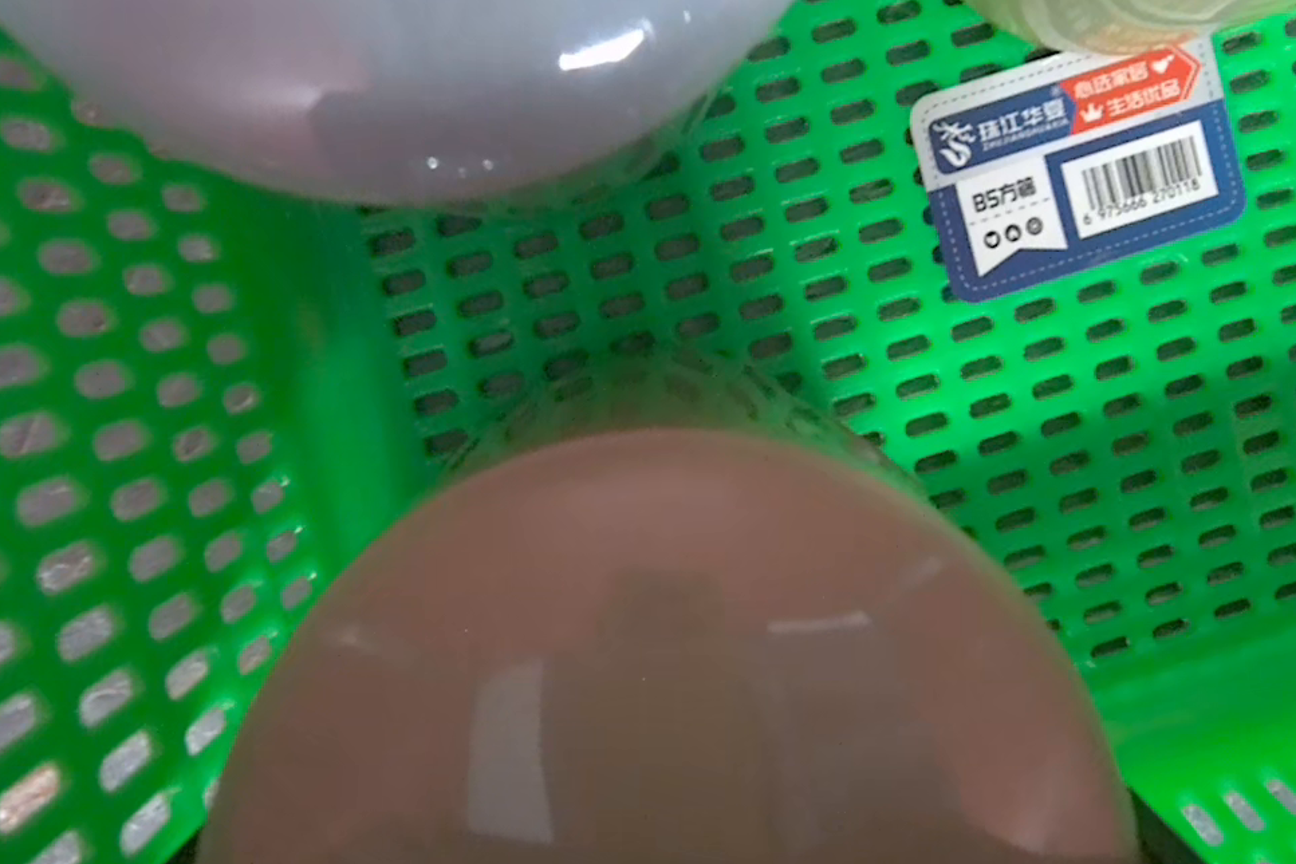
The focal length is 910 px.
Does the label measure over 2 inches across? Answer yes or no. No
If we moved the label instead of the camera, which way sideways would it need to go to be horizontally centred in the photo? left
